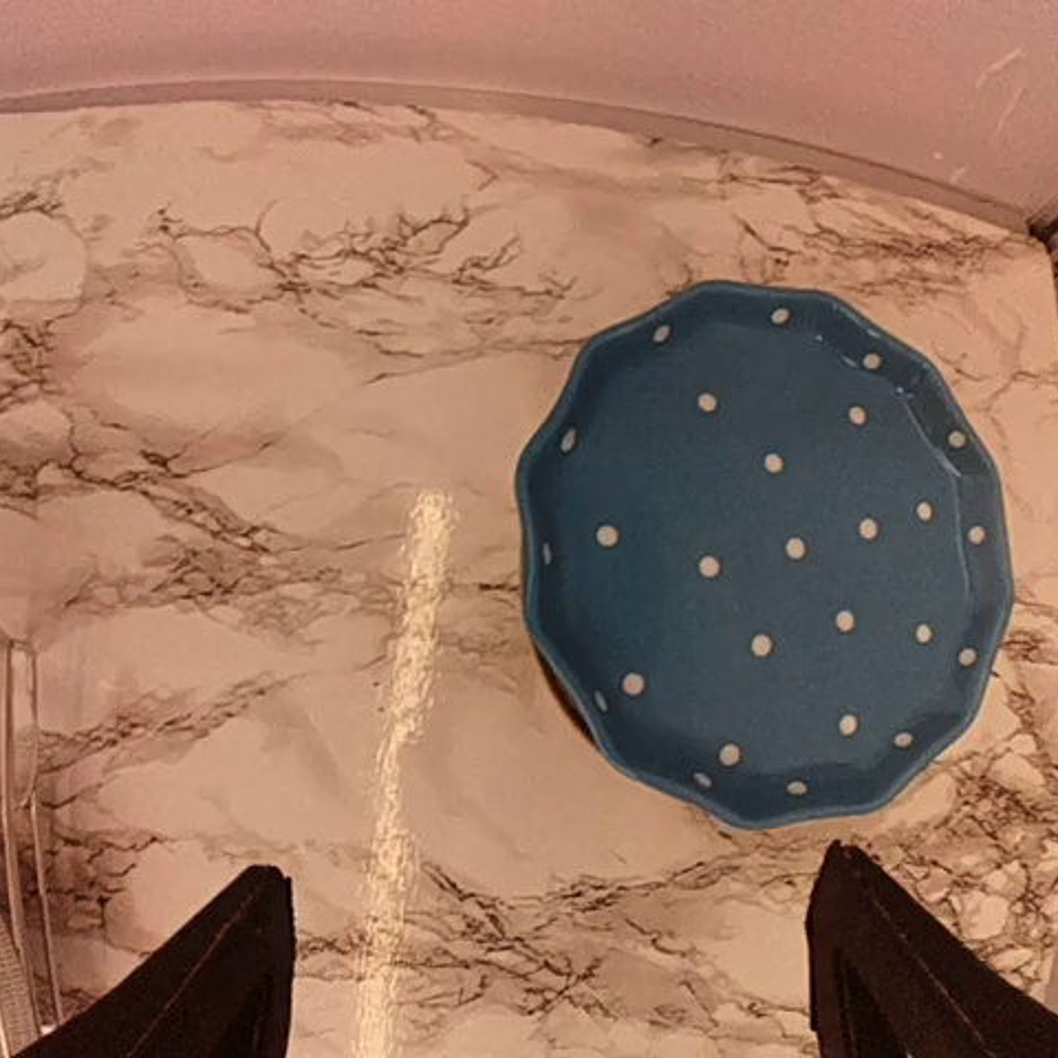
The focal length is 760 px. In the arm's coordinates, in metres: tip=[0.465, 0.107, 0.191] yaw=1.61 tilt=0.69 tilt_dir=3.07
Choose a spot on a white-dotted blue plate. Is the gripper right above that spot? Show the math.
White-dotted blue plate: pixel (759, 490)
Where the gripper would land: (498, 776)
Error right in the picture ≈ 0.094 m
Error up in the picture ≈ 0.100 m
Picture right, in the arm's axes = (cos(yaw), sin(yaw)) = (cos(1.61), sin(1.61)) = (-0.039, 0.999)
Picture up, in the arm's axes = (-sin(yaw), cos(yaw)) = (-0.999, -0.039)
Move = error right × picture right + error up × picture up = 0.094 × (-0.039, 0.999) + 0.100 × (-0.999, -0.039) = (-0.104, 0.090) m
New position = tip + move = (0.465, 0.107) + (-0.104, 0.090) = (0.361, 0.197) m
Length of the move = √((-0.104)² + 0.090²) = 0.138 m
Lined up (within 0.02 m)? 0.138 ≥ 0.02, so no
